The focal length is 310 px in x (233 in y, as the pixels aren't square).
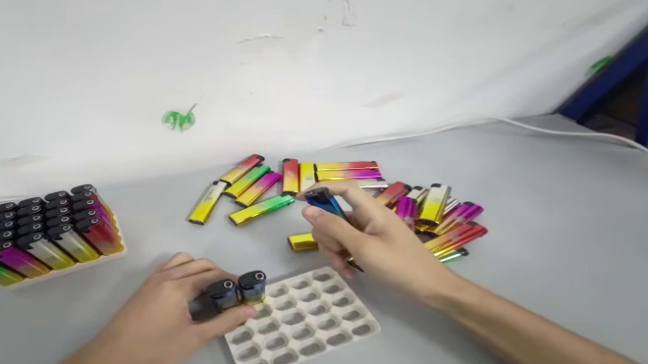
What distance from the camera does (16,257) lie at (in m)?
0.200

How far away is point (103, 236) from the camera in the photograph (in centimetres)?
24.4

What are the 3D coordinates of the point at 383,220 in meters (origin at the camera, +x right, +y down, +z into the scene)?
(0.042, 0.039, 0.263)

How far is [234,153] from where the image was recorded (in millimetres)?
415

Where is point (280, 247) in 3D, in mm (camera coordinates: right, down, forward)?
(-46, 90, 328)

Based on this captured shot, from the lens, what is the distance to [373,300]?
30.5cm

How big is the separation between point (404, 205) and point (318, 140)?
163mm

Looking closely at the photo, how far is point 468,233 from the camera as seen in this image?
37.0 centimetres

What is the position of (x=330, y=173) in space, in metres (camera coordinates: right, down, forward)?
(0.005, -0.014, 0.429)

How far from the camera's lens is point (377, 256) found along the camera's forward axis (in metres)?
0.241

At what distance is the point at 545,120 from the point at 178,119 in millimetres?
620

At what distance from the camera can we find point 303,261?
325 mm

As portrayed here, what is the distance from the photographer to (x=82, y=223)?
0.725 feet

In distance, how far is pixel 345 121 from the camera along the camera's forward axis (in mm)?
463

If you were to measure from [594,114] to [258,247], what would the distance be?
0.660 m

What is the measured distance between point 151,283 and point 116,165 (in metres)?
0.244
